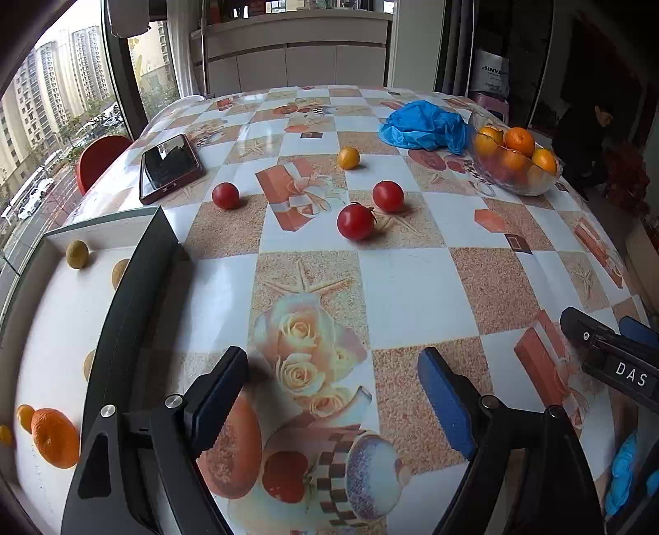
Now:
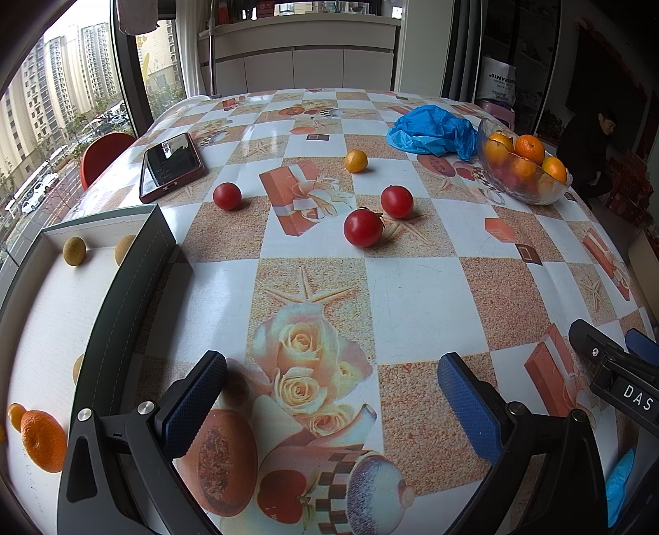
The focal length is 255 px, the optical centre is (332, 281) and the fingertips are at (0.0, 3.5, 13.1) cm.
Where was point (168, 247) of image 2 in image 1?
[171, 246]
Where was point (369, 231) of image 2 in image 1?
[361, 225]
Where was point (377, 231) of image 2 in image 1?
[369, 225]
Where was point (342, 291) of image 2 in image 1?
[336, 282]
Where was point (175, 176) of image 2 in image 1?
[174, 177]
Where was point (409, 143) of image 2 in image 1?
[400, 138]
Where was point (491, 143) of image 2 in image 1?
[480, 137]
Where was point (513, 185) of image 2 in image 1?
[503, 177]
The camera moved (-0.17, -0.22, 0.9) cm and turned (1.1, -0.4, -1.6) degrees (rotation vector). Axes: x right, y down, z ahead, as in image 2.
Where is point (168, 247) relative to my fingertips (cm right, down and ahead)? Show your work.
Match in image 1: (171, 246)
Lens distortion: too large to triangulate
Depth ≈ 14.9 cm
Right of the camera ≈ -11.4 cm
Down from the camera ≈ -2.4 cm
From the fingertips = (right, down, depth) − fingertips = (-11.4, -2.4, 14.9) − (0.0, 3.5, 13.1) = (-11.4, -5.9, 1.8) cm
Would closing now pinch that exact spot? no
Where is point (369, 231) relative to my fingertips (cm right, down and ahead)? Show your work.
Match in image 1: (361, 225)
Lens distortion: small
Corrected for the turn = (361, 225) rotated by (-1.1, 0.4, 1.6) degrees = (364, 231)
Parallax in x = 364 − 369 = -5 px, too small to triangulate
Depth ≈ 14.5 cm
Right of the camera = (x − centre x) × depth ÷ focal length = (369 − 332) × 14.5 ÷ 255 = 2.1 cm
Down from the camera = (y − centre y) × depth ÷ focal length = (231 − 281) × 14.5 ÷ 255 = -2.8 cm
From the fingertips = (right, down, depth) − fingertips = (2.1, -2.8, 14.5) − (0.0, 3.5, 13.1) = (2.1, -6.3, 1.4) cm
Would closing now pinch that exact spot? no
